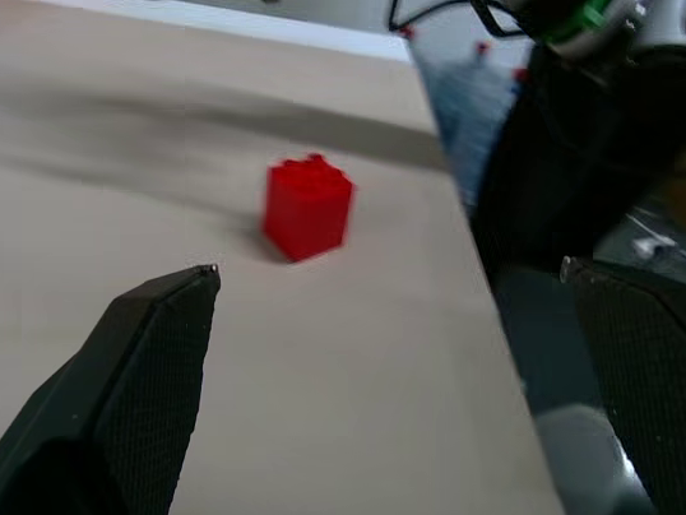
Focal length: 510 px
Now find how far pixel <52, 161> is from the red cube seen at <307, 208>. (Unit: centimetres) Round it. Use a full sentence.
The segment joining the red cube seen at <307, 208> and pixel <52, 161> has a length of 16 centimeters.
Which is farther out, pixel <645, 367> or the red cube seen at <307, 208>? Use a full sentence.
Between the red cube seen at <307, 208> and pixel <645, 367>, the one that lies farther from the camera is the red cube seen at <307, 208>.
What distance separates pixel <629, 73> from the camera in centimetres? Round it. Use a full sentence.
The range from the camera to pixel <629, 73> is 29 centimeters.
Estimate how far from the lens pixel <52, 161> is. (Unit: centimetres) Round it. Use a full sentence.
In this image, the depth of pixel <52, 161> is roughly 27 centimeters.
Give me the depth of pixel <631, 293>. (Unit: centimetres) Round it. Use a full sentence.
The range from the camera to pixel <631, 293> is 8 centimeters.
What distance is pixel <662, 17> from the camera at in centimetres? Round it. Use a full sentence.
The distance between the lens and pixel <662, 17> is 28 centimeters.
